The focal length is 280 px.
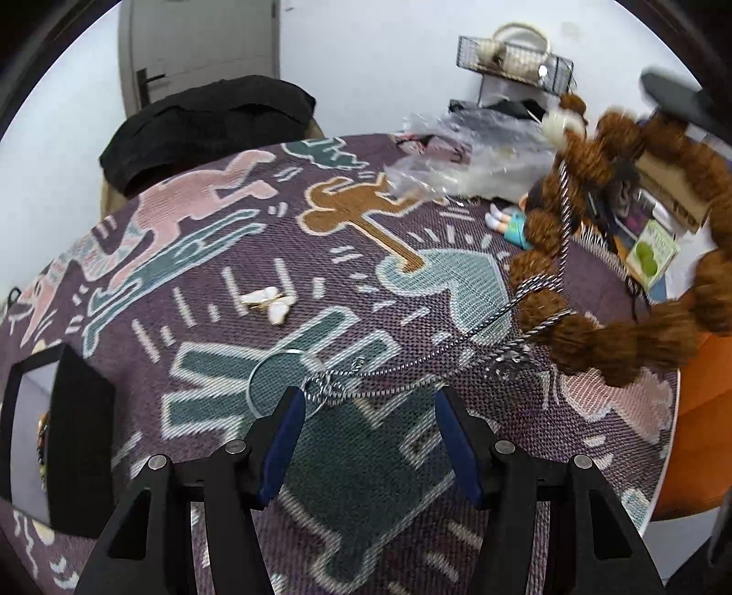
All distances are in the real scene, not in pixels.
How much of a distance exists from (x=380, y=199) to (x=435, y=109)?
27.98 inches

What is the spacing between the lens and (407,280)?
8.48 inches

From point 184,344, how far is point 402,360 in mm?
150

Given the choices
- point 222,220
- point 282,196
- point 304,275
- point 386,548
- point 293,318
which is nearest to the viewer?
point 386,548

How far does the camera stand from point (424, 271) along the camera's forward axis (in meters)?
0.223

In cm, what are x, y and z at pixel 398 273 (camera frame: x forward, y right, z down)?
(22.0, 2.4, -3.5)

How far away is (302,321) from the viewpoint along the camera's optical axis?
0.186 m

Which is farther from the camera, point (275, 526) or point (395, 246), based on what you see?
point (395, 246)

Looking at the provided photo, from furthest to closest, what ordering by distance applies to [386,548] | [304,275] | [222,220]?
[222,220] → [304,275] → [386,548]

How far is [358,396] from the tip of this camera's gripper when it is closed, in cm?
2.6

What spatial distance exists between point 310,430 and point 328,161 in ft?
1.209

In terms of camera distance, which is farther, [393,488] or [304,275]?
[304,275]

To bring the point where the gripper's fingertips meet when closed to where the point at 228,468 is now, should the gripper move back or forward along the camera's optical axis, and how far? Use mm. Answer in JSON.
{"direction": "back", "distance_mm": 67}

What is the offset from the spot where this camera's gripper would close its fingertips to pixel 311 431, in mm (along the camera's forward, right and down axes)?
(9, -30, 26)

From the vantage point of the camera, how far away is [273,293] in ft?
0.645

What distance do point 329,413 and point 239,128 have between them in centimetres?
54.9

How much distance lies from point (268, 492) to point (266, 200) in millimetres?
307

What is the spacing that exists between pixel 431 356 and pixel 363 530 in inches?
4.34

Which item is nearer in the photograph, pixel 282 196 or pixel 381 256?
pixel 381 256

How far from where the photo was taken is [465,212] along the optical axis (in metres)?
0.293

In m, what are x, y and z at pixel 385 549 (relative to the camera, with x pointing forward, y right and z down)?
(0.101, 0.008, 0.110)

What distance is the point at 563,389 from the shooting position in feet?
0.513

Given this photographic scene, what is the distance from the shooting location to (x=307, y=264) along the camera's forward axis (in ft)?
0.729

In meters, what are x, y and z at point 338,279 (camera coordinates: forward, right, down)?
(0.213, -0.023, -0.030)

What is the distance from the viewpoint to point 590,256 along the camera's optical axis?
0.858ft

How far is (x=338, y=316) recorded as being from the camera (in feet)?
0.625

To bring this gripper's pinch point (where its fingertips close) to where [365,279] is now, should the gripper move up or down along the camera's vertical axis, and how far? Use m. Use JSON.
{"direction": "up", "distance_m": 0.065}
